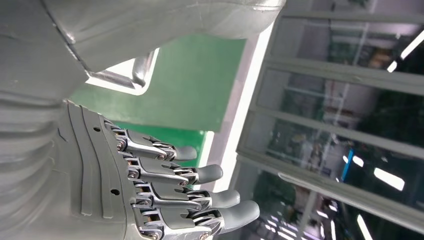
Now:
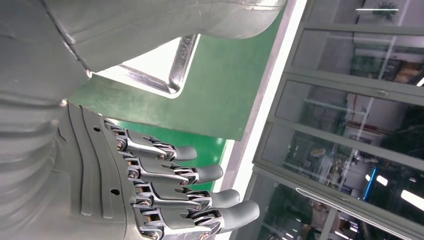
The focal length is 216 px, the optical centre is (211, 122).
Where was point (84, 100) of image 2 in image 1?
hidden
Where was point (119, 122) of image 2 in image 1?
hidden
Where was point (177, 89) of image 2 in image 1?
[142, 84]
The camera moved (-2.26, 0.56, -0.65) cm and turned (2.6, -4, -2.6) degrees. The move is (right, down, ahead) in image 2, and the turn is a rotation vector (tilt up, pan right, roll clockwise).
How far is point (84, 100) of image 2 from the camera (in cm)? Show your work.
In image 1: hidden, so can't triangulate
Estimated depth ≈ 30.8 cm
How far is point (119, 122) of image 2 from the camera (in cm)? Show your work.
In image 1: hidden, so can't triangulate
Estimated depth ≈ 37.0 cm
